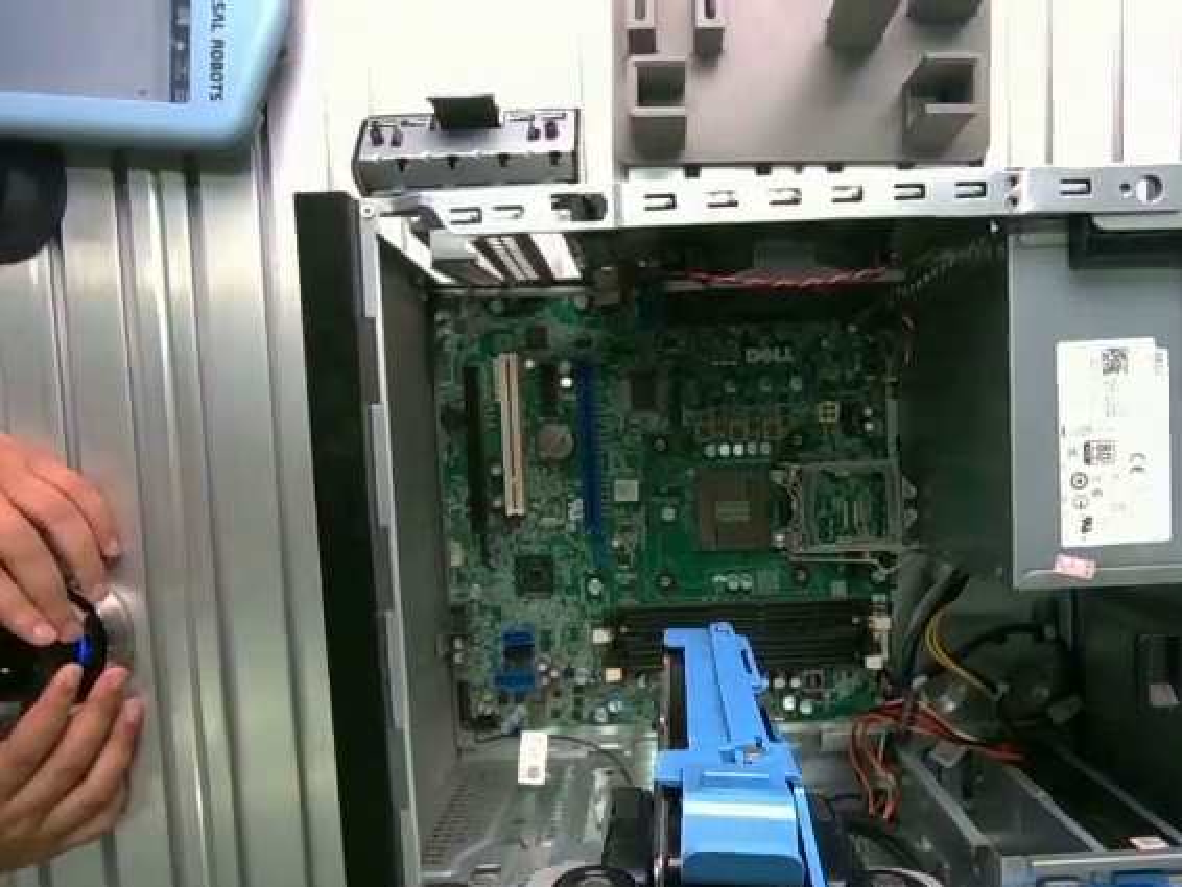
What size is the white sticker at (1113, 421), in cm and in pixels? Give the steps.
Real size: about 7.7 cm
Endpoints: (1112, 341), (1116, 543)
Size in the image = sqrt((1116 - 1112)^2 + (543 - 341)^2) = 202 px
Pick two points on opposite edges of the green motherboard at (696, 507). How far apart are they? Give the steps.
Real size: about 24.3 cm
Endpoints: (446, 515), (899, 501)
Size in the image = sqrt((899 - 446)^2 + (515 - 501)^2) = 453 px
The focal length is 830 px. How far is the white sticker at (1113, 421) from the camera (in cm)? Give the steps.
Depth = focal length * real size / size in the image = 830 * 7.7 / 202 = 31.6 cm
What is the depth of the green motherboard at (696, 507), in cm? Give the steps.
Depth = focal length * real size / size in the image = 830 * 24.3 / 453 = 44.5 cm
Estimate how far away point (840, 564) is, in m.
0.454
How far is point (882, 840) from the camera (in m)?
0.405
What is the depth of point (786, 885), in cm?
11.1
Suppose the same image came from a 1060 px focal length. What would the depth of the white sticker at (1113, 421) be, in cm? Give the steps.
Depth = focal length * real size / size in the image = 1060 * 7.7 / 202 = 40.4 cm
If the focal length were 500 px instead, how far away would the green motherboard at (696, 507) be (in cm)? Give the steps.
Depth = focal length * real size / size in the image = 500 * 24.3 / 453 = 26.8 cm
